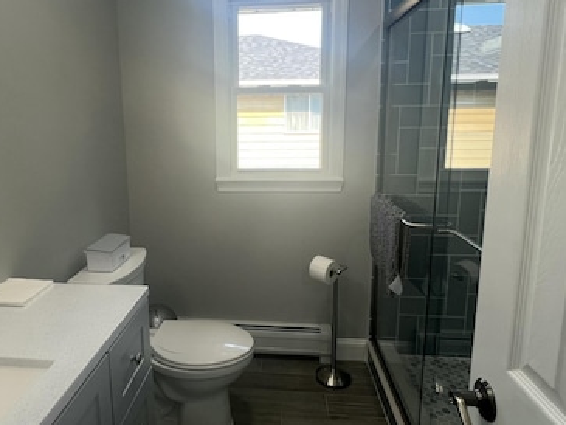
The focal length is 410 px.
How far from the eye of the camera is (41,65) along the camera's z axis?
4.92 ft

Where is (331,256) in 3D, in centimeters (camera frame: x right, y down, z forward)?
(26, 25, 249)

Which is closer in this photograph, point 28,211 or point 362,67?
point 28,211

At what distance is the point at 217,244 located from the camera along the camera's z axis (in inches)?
98.1

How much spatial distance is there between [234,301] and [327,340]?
0.61m

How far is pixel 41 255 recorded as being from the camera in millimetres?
1557

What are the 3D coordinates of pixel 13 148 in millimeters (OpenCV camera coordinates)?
(-972, -233, 1366)

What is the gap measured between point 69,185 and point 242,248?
42.8 inches

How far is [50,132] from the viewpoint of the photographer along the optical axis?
5.20 ft

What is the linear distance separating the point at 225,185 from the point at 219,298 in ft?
2.35

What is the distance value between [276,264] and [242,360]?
0.76m

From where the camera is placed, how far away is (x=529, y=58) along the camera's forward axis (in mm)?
669

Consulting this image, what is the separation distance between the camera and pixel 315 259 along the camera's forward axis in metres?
2.33

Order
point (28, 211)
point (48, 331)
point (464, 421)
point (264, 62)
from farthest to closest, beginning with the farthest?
point (264, 62), point (28, 211), point (48, 331), point (464, 421)

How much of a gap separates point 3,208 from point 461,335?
191 cm

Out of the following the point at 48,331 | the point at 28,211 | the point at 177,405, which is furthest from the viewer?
the point at 177,405

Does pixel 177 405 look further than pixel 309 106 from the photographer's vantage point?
No

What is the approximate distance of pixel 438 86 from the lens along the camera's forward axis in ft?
6.11

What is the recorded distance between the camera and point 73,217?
1788 mm

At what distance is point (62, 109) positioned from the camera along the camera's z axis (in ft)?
5.47

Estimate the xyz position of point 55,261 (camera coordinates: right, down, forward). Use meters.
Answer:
(-0.97, 0.20, 1.65)

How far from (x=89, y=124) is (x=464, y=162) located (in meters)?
1.69

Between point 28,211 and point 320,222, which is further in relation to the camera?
point 320,222
